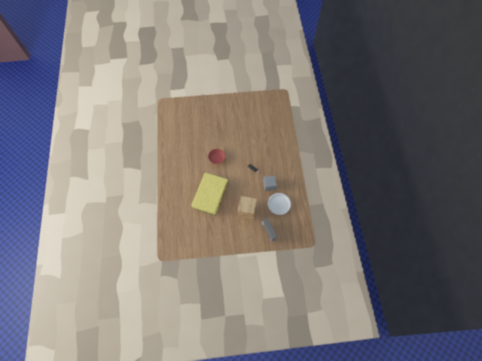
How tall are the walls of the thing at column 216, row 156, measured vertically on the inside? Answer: ~12 mm
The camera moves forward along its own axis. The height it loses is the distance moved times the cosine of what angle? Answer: ~25 degrees
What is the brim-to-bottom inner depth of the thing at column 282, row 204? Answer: ~7 mm
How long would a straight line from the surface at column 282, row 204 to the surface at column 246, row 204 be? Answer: ~107 mm
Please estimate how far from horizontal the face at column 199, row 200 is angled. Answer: ~0 degrees
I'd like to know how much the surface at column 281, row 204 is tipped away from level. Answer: ~0 degrees
